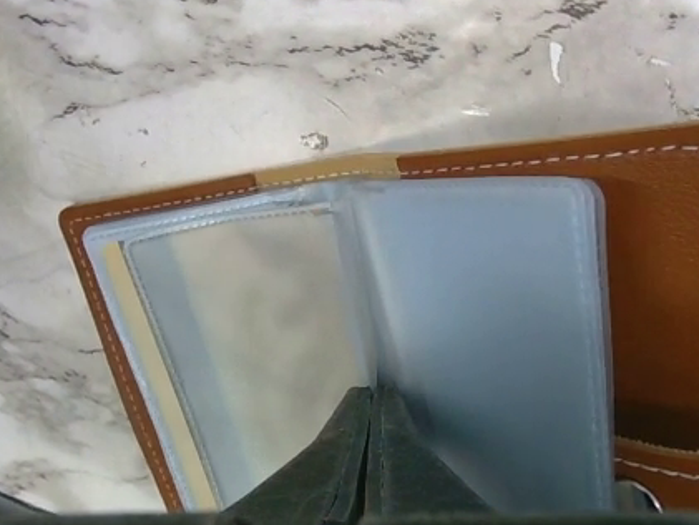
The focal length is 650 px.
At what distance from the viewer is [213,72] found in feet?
0.48

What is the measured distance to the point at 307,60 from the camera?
136mm

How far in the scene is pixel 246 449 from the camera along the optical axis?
0.17 meters

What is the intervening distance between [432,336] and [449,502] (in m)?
0.04

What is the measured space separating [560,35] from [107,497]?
193 mm

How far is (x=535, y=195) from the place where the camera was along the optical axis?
10.2cm

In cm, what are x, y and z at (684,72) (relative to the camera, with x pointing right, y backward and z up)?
(5.6, -10.7, 3.2)

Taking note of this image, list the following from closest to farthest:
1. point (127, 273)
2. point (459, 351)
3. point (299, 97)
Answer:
1. point (459, 351)
2. point (299, 97)
3. point (127, 273)

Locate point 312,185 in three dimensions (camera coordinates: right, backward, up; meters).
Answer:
(-0.007, -0.133, 0.015)

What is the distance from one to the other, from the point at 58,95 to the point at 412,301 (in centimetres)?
10.5

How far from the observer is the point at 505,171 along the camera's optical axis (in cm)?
11.0

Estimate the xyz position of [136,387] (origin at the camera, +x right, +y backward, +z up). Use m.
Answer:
(-0.056, -0.174, -0.033)

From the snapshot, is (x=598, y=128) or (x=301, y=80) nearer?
(x=598, y=128)

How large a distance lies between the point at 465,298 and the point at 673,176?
39mm

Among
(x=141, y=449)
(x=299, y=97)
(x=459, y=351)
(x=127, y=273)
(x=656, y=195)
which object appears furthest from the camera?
(x=141, y=449)

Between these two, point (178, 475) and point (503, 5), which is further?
point (178, 475)

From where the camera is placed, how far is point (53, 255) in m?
0.19

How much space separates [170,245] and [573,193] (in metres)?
0.09

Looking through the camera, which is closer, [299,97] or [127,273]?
[299,97]

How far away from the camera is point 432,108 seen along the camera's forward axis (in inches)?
5.03

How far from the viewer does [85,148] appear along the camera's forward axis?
0.17 m

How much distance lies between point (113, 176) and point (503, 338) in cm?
10.7

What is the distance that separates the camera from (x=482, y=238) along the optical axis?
10.9cm
